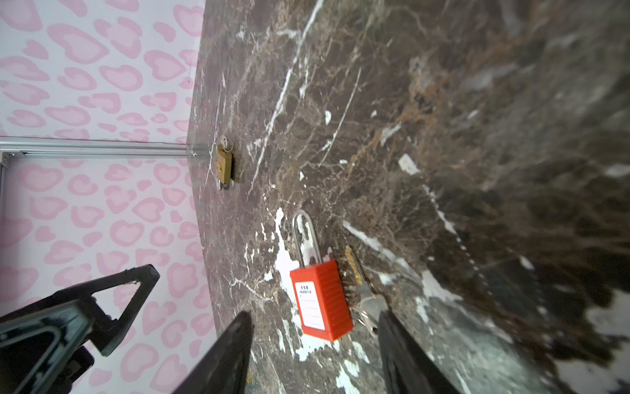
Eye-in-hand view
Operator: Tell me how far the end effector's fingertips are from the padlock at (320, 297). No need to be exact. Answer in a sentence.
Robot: The separation between the fingertips and the padlock at (320, 297) measures 5 centimetres.
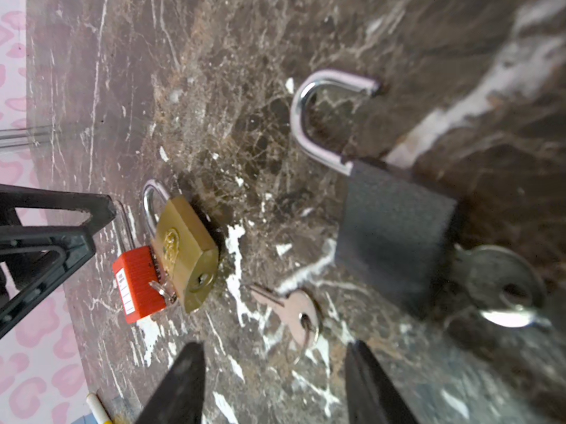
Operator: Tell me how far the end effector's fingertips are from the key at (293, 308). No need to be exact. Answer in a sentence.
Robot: The separation between the fingertips and the key at (293, 308) measures 5 centimetres.
